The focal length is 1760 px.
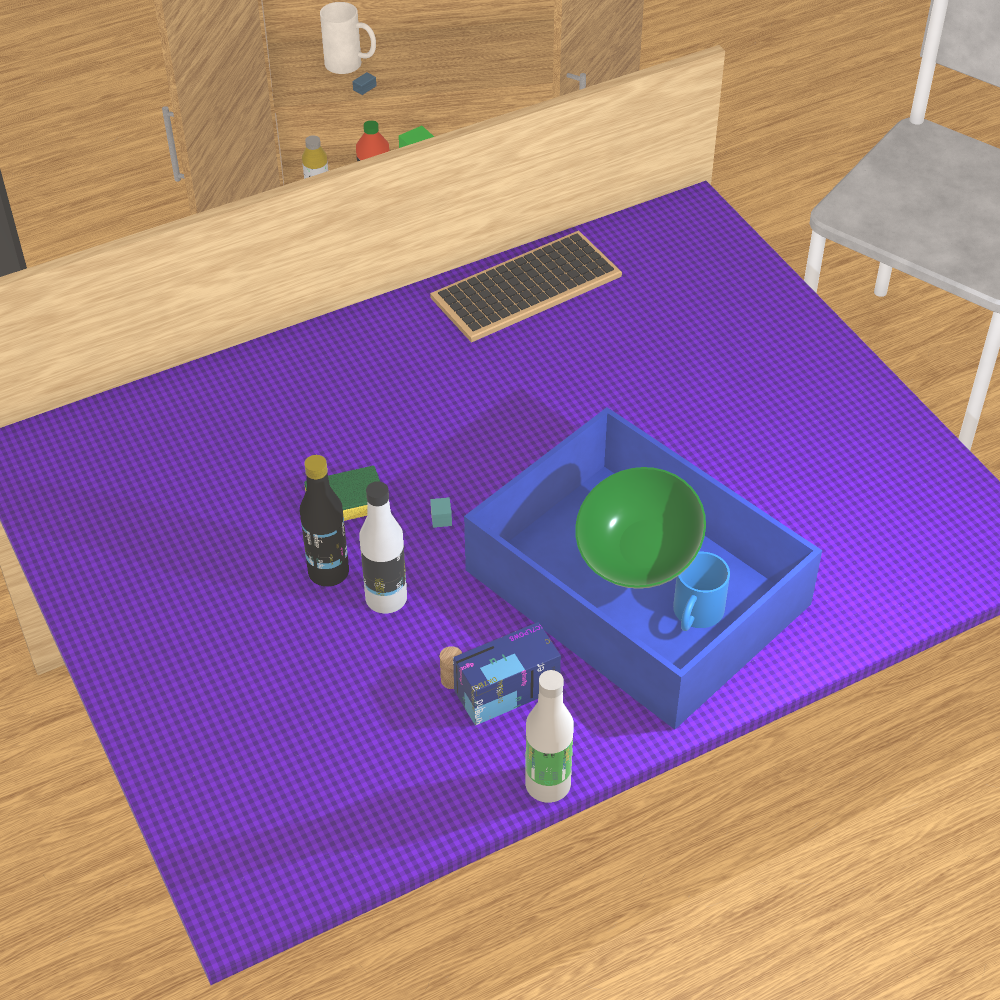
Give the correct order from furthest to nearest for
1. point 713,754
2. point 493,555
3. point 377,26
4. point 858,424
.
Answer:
point 377,26 > point 713,754 > point 858,424 > point 493,555

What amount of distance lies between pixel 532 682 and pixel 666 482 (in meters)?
0.348

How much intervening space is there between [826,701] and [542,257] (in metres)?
0.942

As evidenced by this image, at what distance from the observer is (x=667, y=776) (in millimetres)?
3046

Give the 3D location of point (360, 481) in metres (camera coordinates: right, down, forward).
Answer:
(-0.209, -0.028, 2.636)

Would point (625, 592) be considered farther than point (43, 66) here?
No

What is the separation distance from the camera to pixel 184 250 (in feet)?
8.838

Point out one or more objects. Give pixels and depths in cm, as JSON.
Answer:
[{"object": "bottle", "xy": [549, 742], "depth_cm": 219.5}]

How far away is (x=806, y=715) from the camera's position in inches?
123.22

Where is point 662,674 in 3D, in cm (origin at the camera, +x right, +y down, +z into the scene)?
(21.4, 23.0, 231.5)

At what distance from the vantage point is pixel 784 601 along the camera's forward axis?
2423mm

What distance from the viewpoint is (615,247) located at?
303.8cm

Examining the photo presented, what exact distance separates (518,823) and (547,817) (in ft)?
0.129

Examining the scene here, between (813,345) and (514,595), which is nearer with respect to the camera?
(514,595)

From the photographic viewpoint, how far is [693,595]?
2.433 meters

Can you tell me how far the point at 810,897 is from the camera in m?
2.890

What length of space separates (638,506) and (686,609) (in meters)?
0.176

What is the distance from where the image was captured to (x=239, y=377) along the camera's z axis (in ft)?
9.280
